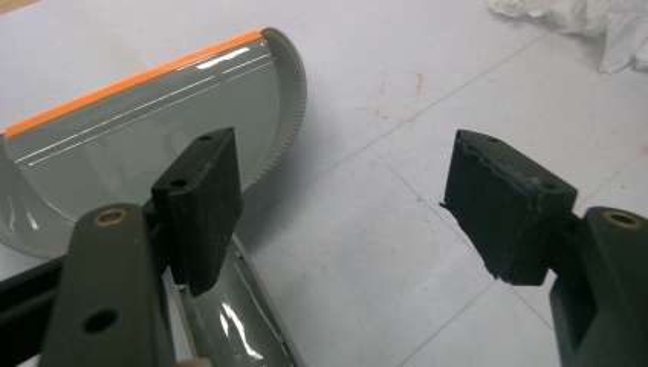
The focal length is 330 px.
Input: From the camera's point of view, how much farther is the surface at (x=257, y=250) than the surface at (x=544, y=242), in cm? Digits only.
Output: 8.3
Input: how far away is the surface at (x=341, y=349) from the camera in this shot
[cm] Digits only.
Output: 13.5
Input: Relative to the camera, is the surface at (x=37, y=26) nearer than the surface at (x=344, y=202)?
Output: No.
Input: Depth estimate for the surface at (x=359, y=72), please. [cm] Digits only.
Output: 22.1
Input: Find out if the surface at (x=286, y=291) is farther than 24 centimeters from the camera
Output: No.
